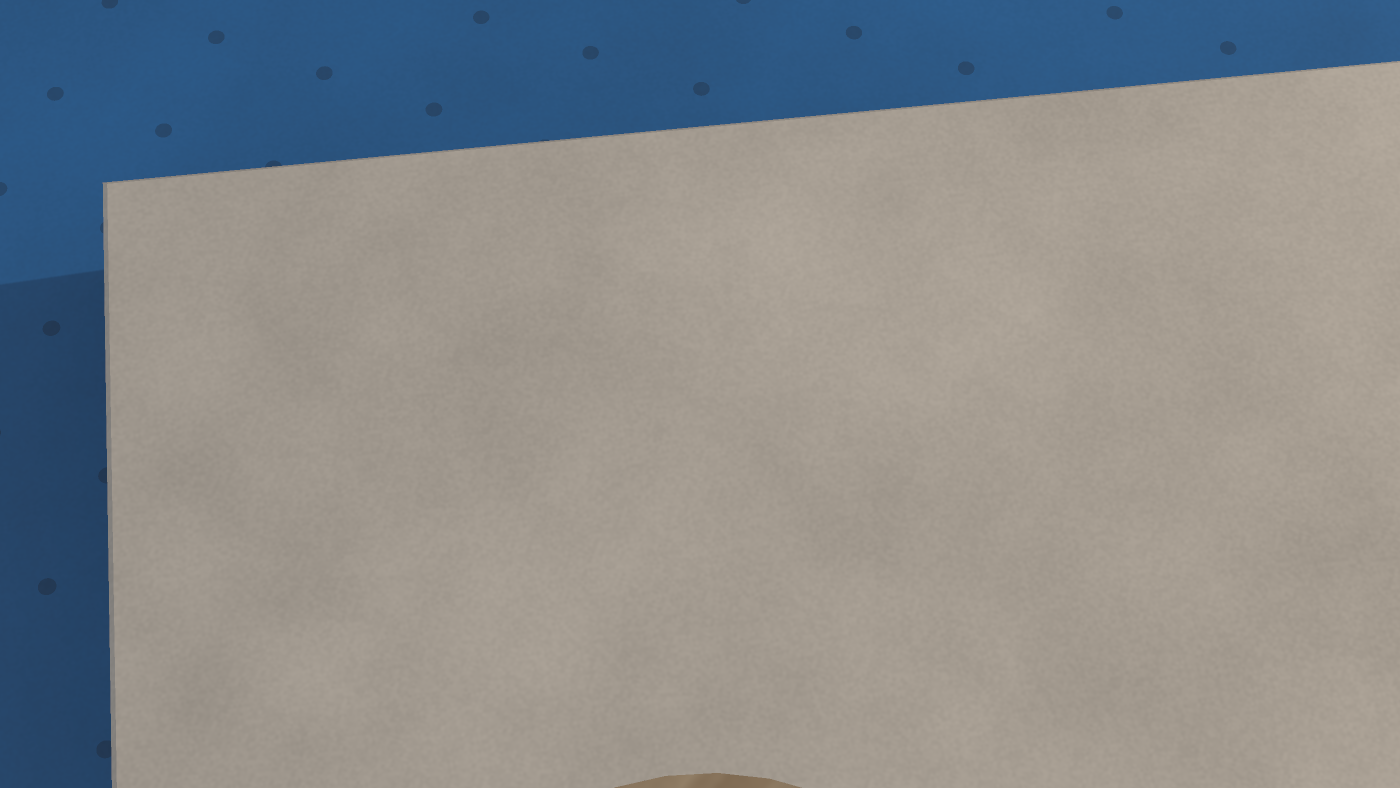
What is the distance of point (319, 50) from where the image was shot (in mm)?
430

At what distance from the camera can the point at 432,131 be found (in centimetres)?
42.3

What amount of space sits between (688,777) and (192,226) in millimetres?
267

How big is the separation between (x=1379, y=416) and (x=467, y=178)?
0.136 meters

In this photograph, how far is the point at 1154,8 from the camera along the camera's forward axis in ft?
1.427

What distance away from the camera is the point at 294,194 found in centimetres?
38.8

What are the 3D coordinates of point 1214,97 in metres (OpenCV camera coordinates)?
(0.078, -0.045, 0.397)

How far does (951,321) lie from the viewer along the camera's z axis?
37.9 cm

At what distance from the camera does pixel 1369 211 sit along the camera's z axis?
388 mm

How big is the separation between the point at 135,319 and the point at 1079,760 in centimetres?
14.7

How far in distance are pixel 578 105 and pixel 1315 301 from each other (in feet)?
0.401

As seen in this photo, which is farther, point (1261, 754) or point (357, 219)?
point (357, 219)

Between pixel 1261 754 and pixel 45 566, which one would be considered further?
pixel 45 566

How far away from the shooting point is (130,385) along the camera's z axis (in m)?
0.373

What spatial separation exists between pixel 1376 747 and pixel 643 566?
10.1 cm

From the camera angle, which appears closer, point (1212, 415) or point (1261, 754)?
point (1261, 754)

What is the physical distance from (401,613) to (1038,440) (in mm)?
92

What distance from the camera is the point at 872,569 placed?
361mm

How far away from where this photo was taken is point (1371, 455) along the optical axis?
0.370 m

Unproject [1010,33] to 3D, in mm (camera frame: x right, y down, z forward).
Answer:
(51, -59, 432)

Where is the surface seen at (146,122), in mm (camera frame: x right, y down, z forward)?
(-89, -44, 423)
